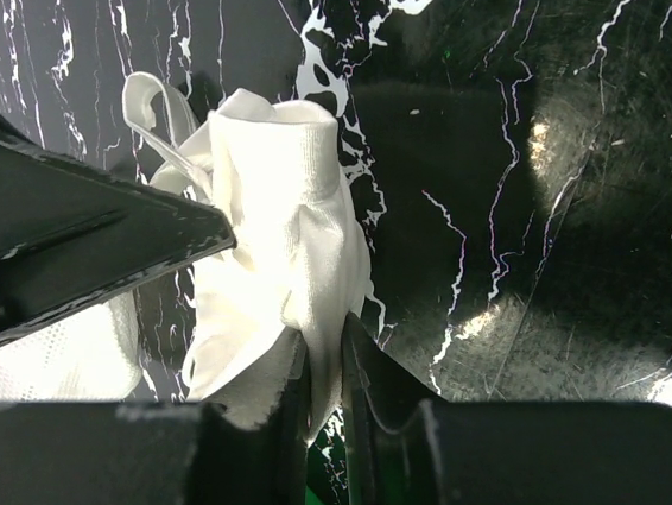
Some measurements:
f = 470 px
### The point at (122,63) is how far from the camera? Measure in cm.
27.6 cm

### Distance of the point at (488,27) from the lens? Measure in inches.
5.0 in

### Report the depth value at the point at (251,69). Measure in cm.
19.8 cm

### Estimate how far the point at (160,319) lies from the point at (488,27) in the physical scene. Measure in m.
0.300 m

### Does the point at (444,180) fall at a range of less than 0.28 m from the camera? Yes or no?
yes

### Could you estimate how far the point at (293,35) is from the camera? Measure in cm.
17.7 cm

